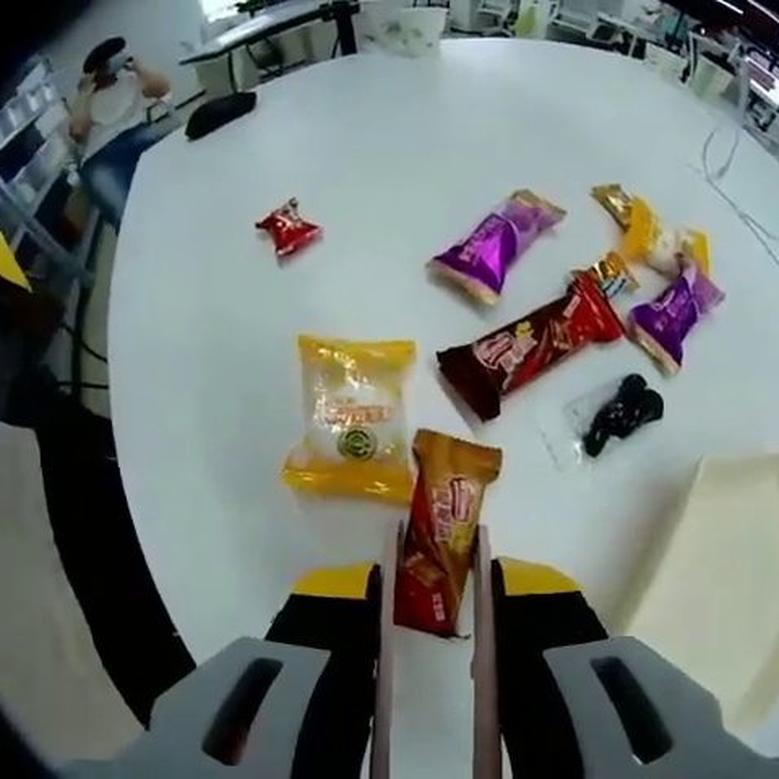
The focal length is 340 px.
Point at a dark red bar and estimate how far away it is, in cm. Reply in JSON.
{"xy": [531, 346], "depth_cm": 14.6}
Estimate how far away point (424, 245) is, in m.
0.178
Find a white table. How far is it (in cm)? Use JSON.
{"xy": [236, 146], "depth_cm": 22.7}
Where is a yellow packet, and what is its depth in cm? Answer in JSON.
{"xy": [346, 414], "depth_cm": 13.0}
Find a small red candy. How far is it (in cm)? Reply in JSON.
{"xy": [286, 228], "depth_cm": 17.0}
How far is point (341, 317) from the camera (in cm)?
16.5
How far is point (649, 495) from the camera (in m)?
0.140
